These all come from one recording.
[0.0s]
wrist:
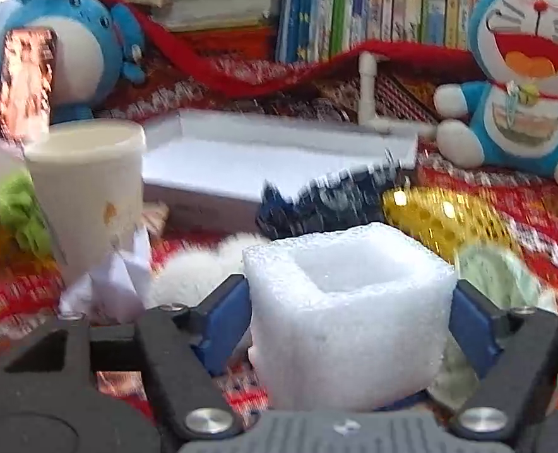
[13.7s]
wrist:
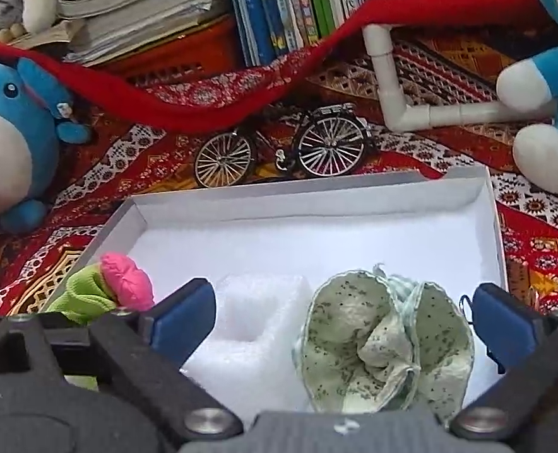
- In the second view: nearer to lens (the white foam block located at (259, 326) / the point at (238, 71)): The white foam block located at (259, 326)
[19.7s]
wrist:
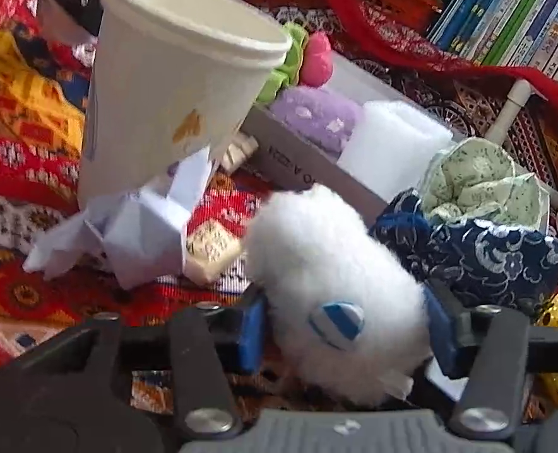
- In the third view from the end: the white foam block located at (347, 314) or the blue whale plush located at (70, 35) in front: The white foam block
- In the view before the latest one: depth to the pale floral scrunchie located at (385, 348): 18.9 cm
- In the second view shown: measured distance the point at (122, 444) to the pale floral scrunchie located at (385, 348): 15.1 cm
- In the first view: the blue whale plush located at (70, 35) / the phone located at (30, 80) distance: 9.0 cm
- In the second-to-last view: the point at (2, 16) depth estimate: 50.7 cm
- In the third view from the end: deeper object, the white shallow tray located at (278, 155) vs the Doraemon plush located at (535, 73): The white shallow tray
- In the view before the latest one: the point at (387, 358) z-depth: 19.3 cm
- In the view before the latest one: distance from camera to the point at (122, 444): 5.5 cm
